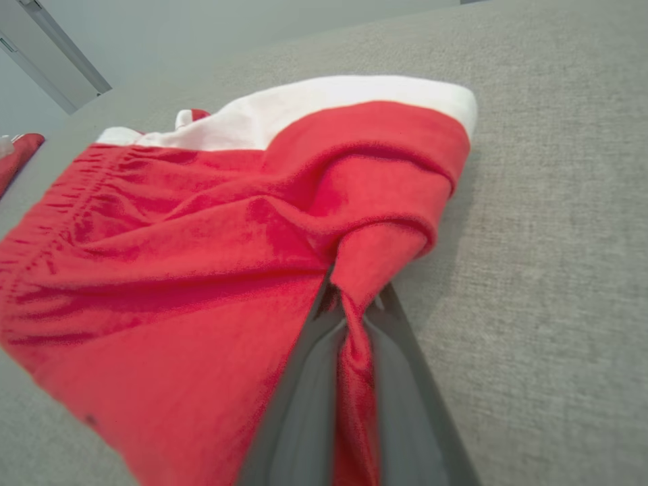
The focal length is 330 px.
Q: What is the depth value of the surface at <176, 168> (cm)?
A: 16.9
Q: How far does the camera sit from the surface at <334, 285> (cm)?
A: 9.2
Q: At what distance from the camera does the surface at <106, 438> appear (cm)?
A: 11.7
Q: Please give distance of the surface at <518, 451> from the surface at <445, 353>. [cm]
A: 2.8
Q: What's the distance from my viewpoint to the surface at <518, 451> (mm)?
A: 75
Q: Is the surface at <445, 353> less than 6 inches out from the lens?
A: Yes
